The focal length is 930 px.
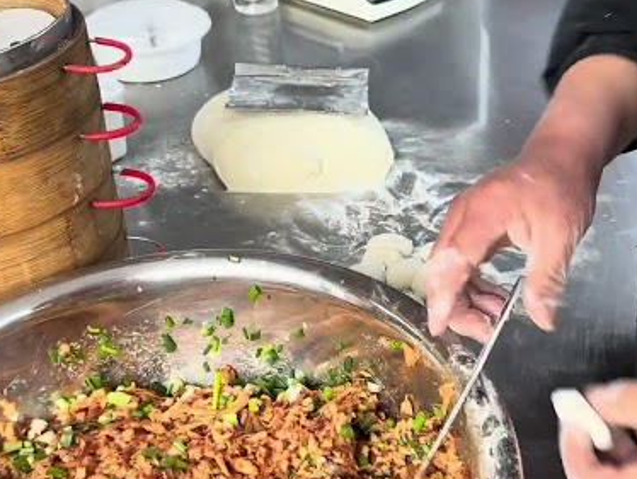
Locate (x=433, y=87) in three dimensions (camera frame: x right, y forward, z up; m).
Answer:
(0.23, 1.88, 0.31)

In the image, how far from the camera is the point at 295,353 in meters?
1.13

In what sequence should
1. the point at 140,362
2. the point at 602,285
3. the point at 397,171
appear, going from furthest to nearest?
the point at 397,171, the point at 602,285, the point at 140,362

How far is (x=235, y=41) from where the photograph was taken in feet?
6.79

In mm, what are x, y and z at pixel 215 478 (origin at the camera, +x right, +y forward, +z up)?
(-110, 1019, -256)

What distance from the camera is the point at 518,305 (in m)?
1.31

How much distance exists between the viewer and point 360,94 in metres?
1.74

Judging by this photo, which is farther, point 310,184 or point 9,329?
point 310,184

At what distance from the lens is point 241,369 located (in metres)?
1.15

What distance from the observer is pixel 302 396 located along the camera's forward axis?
109 cm

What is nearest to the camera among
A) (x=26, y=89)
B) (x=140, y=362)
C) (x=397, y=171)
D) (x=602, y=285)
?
(x=26, y=89)

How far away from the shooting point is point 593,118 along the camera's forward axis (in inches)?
42.5

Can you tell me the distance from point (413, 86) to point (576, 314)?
72cm

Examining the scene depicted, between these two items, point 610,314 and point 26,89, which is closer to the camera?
point 26,89

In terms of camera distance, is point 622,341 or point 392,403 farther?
point 622,341

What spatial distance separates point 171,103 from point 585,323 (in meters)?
0.93

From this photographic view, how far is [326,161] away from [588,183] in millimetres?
636

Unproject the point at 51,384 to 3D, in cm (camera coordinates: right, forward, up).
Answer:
(-31, 112, -17)

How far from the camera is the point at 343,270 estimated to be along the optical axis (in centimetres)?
107

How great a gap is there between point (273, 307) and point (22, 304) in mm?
277

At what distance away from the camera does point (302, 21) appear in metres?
2.15

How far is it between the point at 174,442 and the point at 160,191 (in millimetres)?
635

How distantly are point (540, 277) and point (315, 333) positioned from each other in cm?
29
